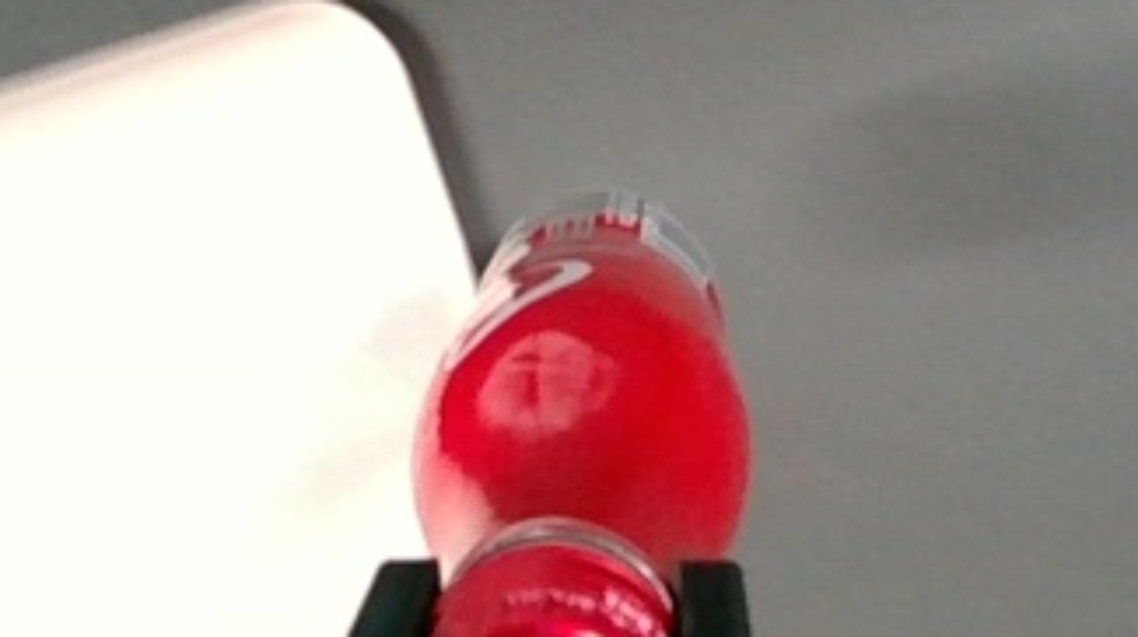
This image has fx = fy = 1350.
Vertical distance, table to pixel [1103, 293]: 0.0 centimeters
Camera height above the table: 42.5 centimeters
